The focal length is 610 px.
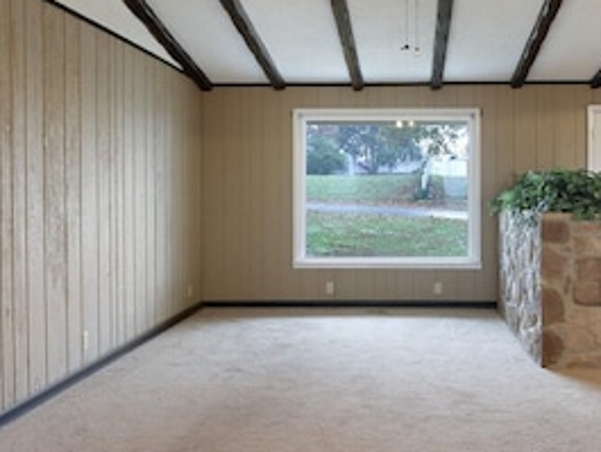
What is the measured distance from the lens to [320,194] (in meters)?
6.80

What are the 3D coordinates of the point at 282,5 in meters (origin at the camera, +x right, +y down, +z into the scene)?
(-0.10, -1.71, 4.80)

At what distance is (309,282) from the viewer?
674 cm

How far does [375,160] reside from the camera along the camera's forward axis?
670 cm

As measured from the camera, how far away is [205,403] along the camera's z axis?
12.3ft

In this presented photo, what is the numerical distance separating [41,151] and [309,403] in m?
2.23

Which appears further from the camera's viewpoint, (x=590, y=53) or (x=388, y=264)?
(x=388, y=264)

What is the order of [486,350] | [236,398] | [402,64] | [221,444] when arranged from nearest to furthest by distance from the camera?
[221,444] → [236,398] → [486,350] → [402,64]

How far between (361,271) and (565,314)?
2.85 metres

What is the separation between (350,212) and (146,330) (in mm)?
2454

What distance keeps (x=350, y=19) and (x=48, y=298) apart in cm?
302

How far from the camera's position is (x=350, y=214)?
6.76 m

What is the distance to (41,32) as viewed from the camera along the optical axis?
4006mm

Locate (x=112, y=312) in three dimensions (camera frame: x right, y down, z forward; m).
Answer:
(-1.37, 0.64, 4.95)

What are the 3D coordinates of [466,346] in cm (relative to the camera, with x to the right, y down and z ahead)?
(135, 96, 477)

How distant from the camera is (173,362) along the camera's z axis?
15.5 feet

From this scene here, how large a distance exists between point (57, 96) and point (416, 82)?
142 inches

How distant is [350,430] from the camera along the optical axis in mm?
3162

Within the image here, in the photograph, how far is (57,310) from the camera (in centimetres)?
421

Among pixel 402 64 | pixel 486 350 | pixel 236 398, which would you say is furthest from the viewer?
pixel 402 64

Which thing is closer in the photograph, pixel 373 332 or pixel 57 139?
pixel 57 139

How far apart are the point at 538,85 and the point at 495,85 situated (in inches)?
18.1

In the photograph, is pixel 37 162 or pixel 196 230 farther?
pixel 196 230
